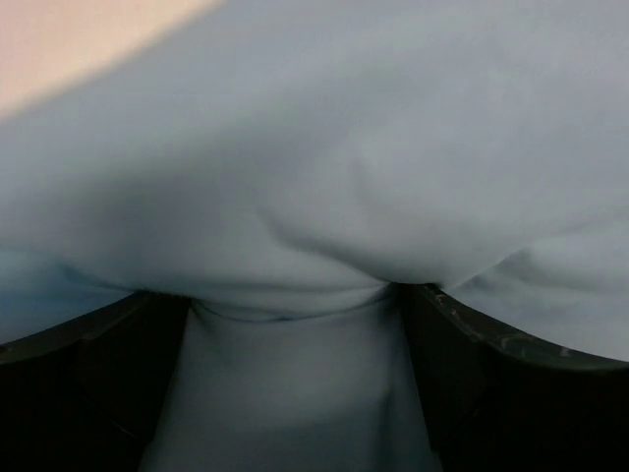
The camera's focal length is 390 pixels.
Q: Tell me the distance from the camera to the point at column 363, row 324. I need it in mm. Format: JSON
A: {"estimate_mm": 135}
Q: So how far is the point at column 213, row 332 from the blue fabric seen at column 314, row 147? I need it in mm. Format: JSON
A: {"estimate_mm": 72}
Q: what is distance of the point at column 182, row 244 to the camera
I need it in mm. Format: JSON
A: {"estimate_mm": 121}
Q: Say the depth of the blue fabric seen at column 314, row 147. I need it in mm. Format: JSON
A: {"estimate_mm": 125}
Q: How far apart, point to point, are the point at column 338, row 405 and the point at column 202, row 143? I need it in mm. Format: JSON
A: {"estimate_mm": 96}
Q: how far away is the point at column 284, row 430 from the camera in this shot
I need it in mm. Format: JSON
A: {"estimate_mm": 125}
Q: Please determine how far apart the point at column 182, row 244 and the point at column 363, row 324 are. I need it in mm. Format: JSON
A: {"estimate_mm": 67}
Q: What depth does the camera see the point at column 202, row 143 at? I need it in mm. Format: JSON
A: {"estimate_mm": 120}
